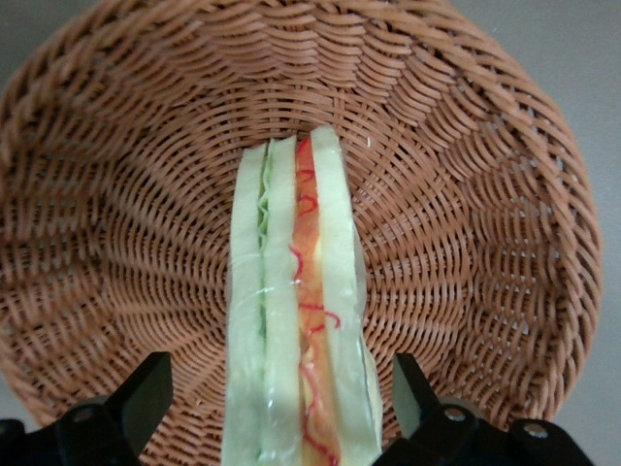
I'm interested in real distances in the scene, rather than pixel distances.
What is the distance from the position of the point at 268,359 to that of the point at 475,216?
0.436ft

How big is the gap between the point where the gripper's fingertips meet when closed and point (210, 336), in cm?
8.2

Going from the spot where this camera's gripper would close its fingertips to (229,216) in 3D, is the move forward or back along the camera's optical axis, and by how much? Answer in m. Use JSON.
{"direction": "forward", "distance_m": 0.036}

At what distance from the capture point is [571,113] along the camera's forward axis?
19.2 cm

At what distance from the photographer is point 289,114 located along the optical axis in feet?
0.608

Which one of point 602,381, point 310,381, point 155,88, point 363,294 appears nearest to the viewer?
point 310,381

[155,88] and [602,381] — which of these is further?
[602,381]

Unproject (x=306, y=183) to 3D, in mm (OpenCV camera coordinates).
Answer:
(-3, -23, 157)

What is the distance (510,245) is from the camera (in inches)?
7.19

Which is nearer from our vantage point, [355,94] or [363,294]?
[363,294]

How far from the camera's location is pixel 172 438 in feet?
0.765

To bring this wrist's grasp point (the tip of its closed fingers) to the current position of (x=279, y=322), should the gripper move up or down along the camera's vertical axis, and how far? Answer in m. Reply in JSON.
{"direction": "up", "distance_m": 0.023}

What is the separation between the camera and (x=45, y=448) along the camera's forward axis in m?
0.098

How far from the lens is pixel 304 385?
122 mm

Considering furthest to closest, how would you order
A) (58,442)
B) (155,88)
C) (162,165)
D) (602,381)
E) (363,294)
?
(602,381)
(162,165)
(155,88)
(363,294)
(58,442)

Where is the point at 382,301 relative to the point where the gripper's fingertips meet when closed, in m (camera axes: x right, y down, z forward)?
(0.051, -0.017, 0.047)

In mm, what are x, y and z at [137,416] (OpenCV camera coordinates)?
(-56, 57, 120)

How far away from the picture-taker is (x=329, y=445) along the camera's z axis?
116 mm

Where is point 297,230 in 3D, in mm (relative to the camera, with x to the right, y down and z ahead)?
(-6, -3, 146)

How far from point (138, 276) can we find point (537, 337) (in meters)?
0.215

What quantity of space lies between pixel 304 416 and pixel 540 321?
4.99 inches

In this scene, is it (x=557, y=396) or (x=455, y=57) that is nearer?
(x=455, y=57)

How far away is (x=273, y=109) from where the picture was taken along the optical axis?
0.187 metres

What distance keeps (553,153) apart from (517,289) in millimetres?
72

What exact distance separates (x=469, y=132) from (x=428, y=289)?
0.286ft

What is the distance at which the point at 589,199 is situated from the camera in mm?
150

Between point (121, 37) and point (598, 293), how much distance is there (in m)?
0.223
